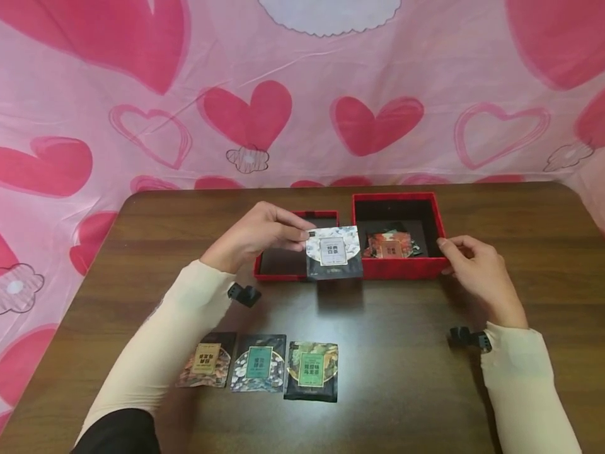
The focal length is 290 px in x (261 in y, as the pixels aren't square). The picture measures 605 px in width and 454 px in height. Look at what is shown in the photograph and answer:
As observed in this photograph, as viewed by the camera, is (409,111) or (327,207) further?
(327,207)

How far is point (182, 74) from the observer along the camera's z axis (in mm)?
451

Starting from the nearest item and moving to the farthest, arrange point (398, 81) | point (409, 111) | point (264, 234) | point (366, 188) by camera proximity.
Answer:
point (264, 234)
point (398, 81)
point (409, 111)
point (366, 188)

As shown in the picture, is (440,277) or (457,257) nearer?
(457,257)

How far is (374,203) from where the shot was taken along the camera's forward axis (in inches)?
22.01

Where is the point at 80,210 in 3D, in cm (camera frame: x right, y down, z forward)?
(-44.9, -3.7, 61.6)

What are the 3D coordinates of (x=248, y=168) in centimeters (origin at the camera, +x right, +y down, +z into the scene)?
(-11.3, -13.8, 62.5)

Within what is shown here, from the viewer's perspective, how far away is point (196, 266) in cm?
36.6

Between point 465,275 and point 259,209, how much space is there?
1.004 ft

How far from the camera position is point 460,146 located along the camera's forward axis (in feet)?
1.759

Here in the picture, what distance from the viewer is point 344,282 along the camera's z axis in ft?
1.740

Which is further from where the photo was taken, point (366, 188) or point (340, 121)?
point (366, 188)

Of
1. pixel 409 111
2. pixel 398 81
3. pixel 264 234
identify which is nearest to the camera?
pixel 264 234

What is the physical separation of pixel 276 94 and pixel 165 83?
175mm

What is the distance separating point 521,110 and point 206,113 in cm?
52.1

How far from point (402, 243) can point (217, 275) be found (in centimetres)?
34.9

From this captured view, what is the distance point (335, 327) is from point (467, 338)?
19.7 centimetres

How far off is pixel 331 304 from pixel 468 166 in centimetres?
41.4

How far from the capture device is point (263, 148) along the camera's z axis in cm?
57.4

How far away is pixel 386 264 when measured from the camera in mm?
467

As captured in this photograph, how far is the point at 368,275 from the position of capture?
1.627ft

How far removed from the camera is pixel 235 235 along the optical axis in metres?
0.374

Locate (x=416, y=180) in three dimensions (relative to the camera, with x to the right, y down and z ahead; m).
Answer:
(0.255, -0.114, 0.638)
